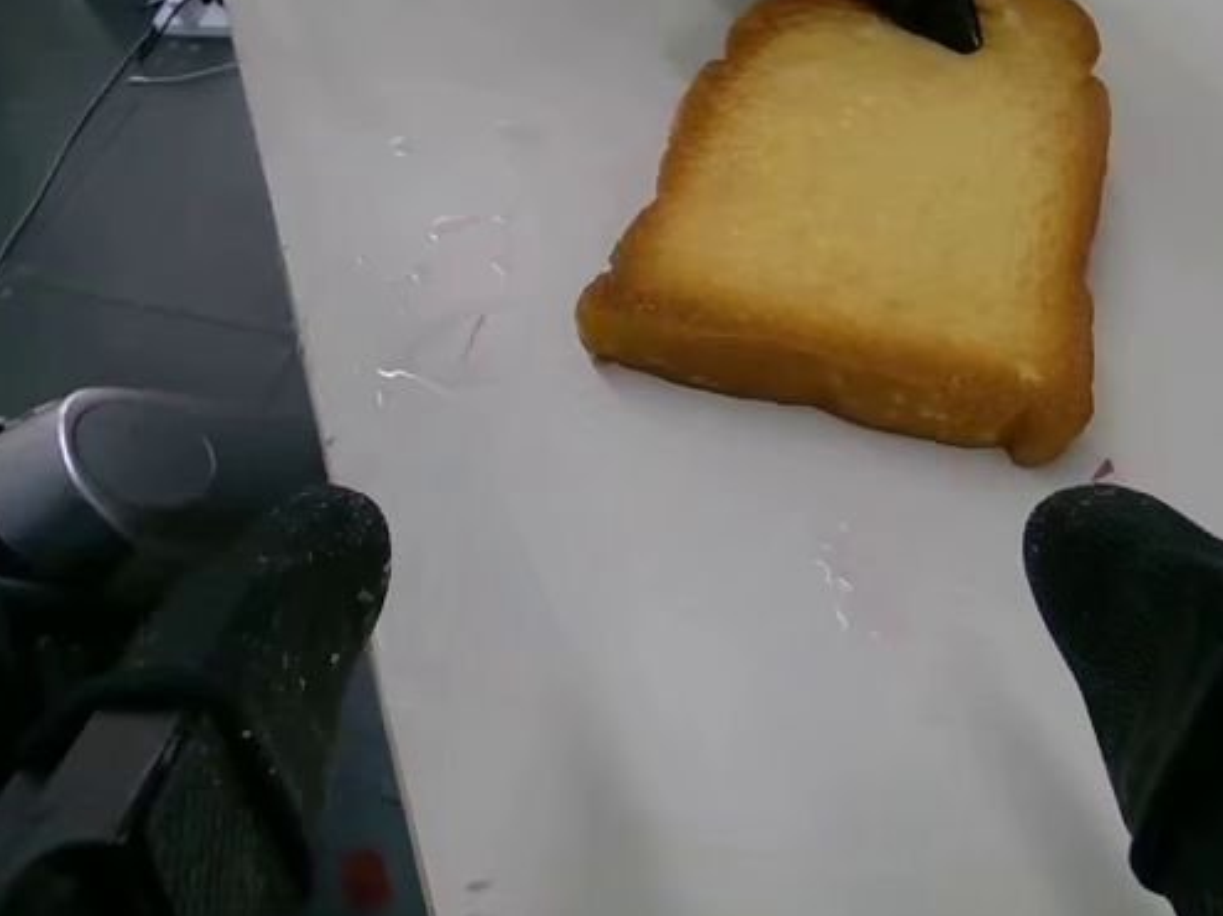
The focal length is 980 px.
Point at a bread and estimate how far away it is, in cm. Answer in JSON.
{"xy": [862, 241], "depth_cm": 22.8}
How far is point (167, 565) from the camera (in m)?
0.378
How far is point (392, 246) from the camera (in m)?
0.274
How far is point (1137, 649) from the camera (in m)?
0.083
